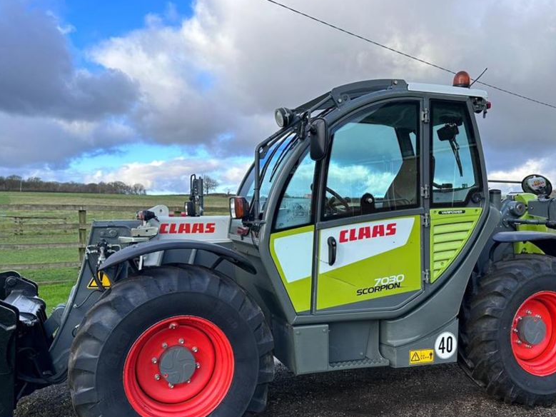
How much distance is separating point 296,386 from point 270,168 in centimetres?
207

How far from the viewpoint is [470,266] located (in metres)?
4.03

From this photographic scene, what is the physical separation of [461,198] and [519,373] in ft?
4.94

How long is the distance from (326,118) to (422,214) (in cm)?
107

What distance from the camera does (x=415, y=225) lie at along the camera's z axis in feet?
12.5

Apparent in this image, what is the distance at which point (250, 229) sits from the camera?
3.62 m

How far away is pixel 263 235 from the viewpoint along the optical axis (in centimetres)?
345

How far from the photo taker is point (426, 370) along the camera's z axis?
196 inches

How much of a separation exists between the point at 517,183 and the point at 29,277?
10.8m

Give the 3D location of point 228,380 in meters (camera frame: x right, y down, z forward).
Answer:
(-0.34, 1.17, 3.30)

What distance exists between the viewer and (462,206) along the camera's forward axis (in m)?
4.03

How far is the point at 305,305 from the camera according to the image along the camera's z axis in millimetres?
3551

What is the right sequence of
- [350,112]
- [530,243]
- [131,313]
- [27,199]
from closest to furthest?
[131,313] → [350,112] → [530,243] → [27,199]

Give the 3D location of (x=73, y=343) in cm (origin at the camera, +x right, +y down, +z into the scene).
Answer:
(-128, 85, 305)

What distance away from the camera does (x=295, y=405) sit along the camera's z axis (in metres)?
4.07

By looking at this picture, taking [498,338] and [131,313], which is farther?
[498,338]

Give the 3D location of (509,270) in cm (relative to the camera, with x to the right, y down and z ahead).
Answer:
(194, 52, 412)

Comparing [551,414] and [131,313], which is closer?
[131,313]

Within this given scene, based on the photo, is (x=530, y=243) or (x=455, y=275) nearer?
(x=455, y=275)

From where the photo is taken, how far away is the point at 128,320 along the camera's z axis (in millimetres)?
3055

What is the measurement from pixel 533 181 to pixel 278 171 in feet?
10.1

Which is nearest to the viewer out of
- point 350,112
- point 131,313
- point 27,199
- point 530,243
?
point 131,313

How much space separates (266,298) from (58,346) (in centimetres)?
161
